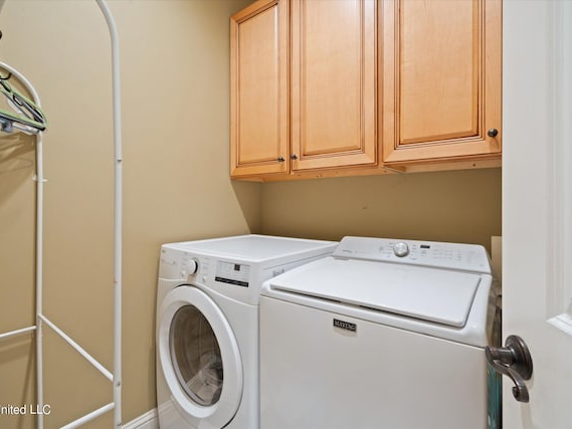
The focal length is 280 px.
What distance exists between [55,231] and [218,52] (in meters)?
1.35

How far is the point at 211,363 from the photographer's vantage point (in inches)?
52.3

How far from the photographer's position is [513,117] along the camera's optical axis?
487mm

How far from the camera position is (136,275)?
1.42 meters

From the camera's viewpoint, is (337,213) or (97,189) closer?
(97,189)

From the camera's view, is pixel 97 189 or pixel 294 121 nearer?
pixel 97 189

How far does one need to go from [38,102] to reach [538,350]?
5.18 ft

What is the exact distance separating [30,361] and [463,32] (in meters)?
2.10

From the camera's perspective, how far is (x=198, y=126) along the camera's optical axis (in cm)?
168

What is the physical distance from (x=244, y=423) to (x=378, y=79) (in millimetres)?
1507

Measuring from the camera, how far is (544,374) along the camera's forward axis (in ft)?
1.29

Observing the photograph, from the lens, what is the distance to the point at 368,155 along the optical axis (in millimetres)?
1320

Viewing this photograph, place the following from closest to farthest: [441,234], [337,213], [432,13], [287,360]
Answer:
[287,360] → [432,13] → [441,234] → [337,213]

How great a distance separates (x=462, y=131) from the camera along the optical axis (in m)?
1.09

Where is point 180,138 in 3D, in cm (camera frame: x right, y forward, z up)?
(-59, 159, 43)

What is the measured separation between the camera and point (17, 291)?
107cm

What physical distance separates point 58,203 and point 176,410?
3.47ft

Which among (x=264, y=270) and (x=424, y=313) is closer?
(x=424, y=313)

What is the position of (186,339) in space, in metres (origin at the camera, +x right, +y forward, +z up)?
(-0.49, 1.41, -0.62)

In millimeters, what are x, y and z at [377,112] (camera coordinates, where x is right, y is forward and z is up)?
(415, 1291, 465)

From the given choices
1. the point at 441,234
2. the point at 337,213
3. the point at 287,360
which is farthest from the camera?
the point at 337,213

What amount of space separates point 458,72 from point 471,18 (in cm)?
19

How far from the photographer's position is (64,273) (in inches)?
46.6
